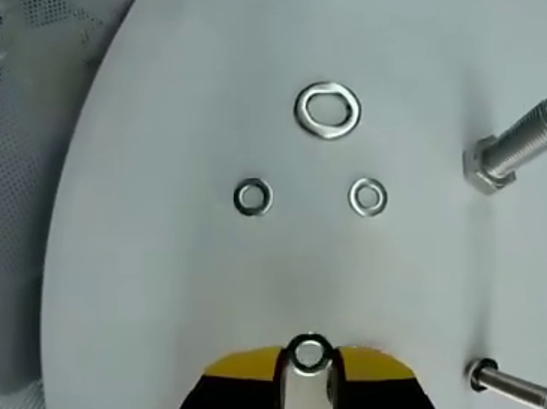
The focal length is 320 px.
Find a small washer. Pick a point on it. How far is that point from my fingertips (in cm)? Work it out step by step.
Where the fingertips would meet: at (306, 354), depth ≈ 12.5 cm
Small washer: at (366, 183), depth ≈ 15.5 cm
Forward = object depth − fingertip depth = 15.5 − 12.5 = 3.0 cm
Right of the fingertips ≈ 3.0 cm
Down from the fingertips ≈ -7.5 cm
Straight-line distance = √(forward² + right² + down²) = √(3.0² + 3.0² + (-7.5)²) = 8.6 cm
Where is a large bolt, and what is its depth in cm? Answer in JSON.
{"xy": [492, 161], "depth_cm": 13.8}
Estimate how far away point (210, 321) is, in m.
0.139
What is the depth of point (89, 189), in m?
0.155
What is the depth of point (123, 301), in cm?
14.1
